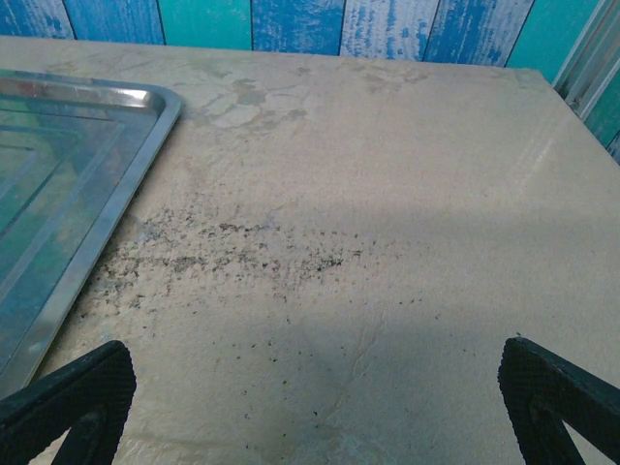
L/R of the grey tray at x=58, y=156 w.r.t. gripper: Left.
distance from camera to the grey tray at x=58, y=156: 0.27 meters.
